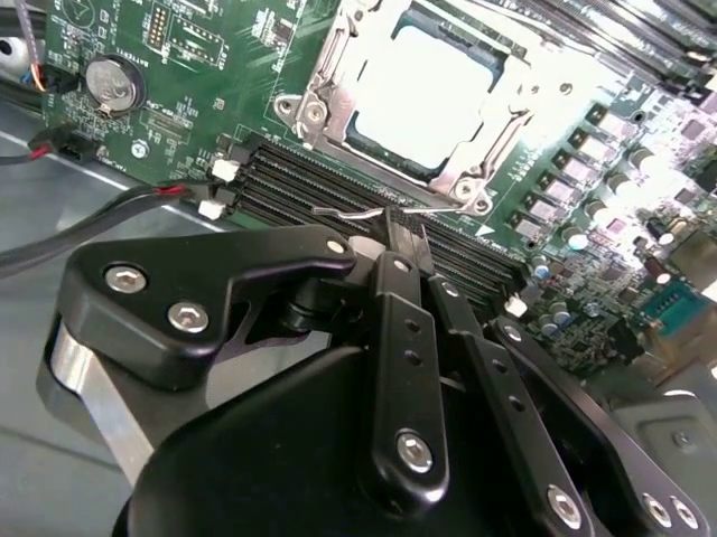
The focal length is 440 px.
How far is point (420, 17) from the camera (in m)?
0.154
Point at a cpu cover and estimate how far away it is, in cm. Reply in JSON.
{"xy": [323, 83], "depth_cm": 16.9}
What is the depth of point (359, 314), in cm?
11.5
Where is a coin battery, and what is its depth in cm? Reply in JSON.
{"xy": [108, 82], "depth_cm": 17.6}
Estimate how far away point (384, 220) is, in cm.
15.1
